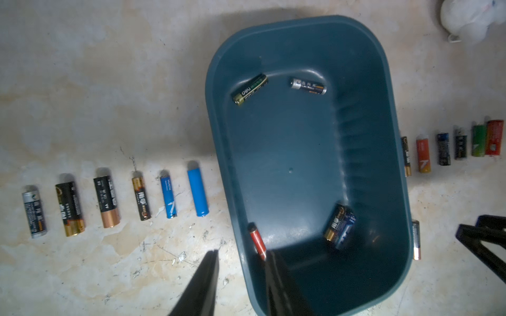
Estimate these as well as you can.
(1) How far to the side of the end effector does the orange battery at [422, 143] lie?
Solution: right 238 millimeters
(2) Test item: indicate whether the dark battery at [66, 189] is located left or right of the gripper.
Solution: left
(3) Quick one: depth of the orange battery at [422, 143]?
Solution: 239 millimeters
(4) Robot, how far forward along the gripper's pointing direction is the dark battery at [66, 189] from your fingertips?
Solution: 76 millimeters
